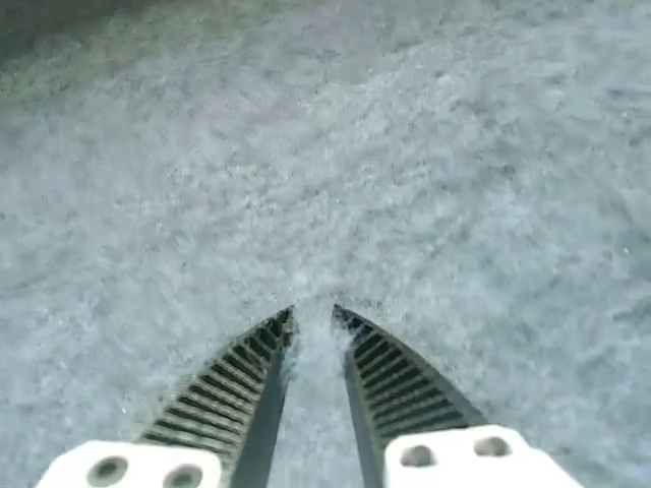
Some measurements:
How far does the point at (376, 79) sit from the point at (64, 84) in millimetres? Answer: 200 millimeters.
Is the point at (286, 174) less than 150 millimeters away from where the picture was taken? Reply YES or NO. Answer: NO.
hey which is further back, the point at (161, 89) or the point at (376, 79) Answer: The point at (161, 89).
is the point at (160, 227) behind the point at (64, 84) depth-wise
Reply YES or NO. Answer: NO.
Please give distance of the point at (160, 227) from the point at (161, 89). Use millimetres. Answer: 94 millimeters.
Quick one: depth of the point at (216, 134) in millimetres? Answer: 237 millimeters.
Can you tell how far the point at (450, 356) is from the camera in millimetres? Answer: 161 millimeters.
